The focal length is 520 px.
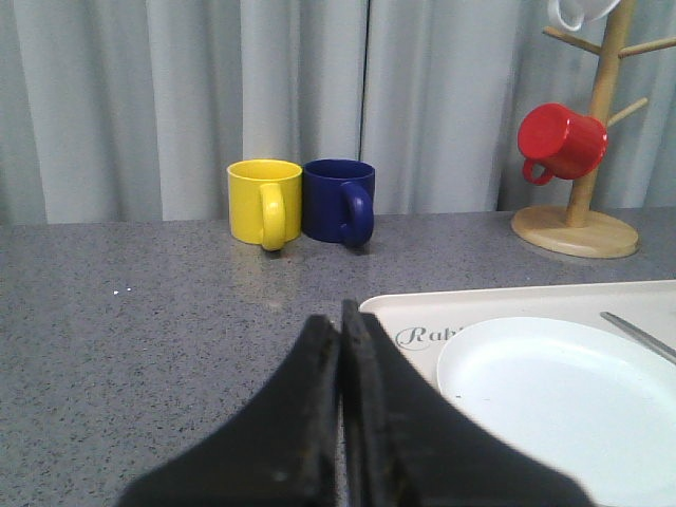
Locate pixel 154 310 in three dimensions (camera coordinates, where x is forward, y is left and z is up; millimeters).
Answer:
(471, 167, -73)

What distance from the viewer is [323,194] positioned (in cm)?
60.2

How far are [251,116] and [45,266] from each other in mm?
285

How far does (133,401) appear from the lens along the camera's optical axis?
36.0 centimetres

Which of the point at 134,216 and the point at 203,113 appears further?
the point at 134,216

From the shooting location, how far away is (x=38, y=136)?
1.998ft

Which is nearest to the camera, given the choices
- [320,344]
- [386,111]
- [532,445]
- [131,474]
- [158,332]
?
[320,344]

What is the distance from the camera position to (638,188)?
0.769 meters

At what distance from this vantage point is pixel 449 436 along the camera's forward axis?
6.9cm

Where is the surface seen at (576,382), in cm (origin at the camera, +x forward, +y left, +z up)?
(39.2, -17.8, -11.5)

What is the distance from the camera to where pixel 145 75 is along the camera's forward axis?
24.78 inches

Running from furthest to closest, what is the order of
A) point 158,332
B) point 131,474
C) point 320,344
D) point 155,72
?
point 155,72 → point 158,332 → point 131,474 → point 320,344

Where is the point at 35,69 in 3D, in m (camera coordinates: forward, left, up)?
(0.582, 0.338, 0.179)

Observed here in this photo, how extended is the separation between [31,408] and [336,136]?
44.6 cm

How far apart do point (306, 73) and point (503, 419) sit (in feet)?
1.544

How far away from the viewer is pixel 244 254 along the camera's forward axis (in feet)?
1.922

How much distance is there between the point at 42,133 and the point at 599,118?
64.7cm

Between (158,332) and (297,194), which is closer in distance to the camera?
(158,332)

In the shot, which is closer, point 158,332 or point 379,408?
point 379,408

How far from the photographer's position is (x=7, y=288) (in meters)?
0.500

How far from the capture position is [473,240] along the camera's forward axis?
0.644 meters

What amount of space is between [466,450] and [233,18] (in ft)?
2.102

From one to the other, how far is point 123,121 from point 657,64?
0.700m
